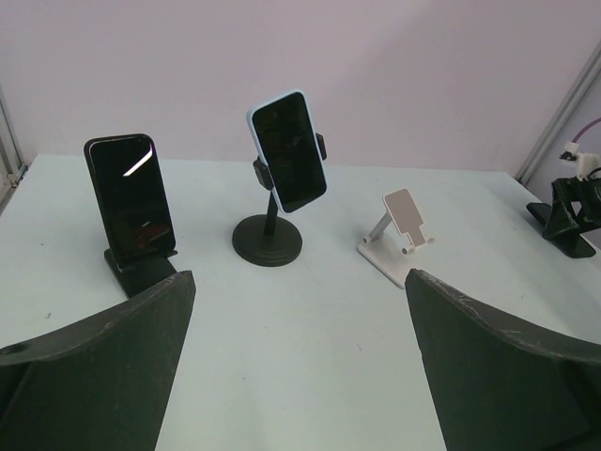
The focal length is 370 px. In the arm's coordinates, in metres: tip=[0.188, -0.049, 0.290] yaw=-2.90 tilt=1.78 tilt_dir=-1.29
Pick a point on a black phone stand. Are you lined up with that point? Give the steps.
Black phone stand: pixel (266, 240)
Where the gripper would land if lowered straight down: below the image
Gap right in the image ≈ -0.012 m
Gap up in the image ≈ 0.335 m
Image right, in the arm's axes = (cos(yaw), sin(yaw)) = (cos(-2.90), sin(-2.90)) = (-0.971, -0.239)
Image up, in the arm's axes = (-sin(yaw), cos(yaw)) = (0.239, -0.971)
Move = gap right × image right + gap up × image up = -0.012 × (-0.971, -0.239) + 0.335 × (0.239, -0.971) = (0.092, -0.322) m
Goal = tip + move = (0.188, -0.049) + (0.092, -0.322) = (0.280, -0.371) m
Length of the move = √(0.092² + (-0.322)²) = 0.335 m
Lined up (within 0.02 m)? 0.335 ≥ 0.02, so no
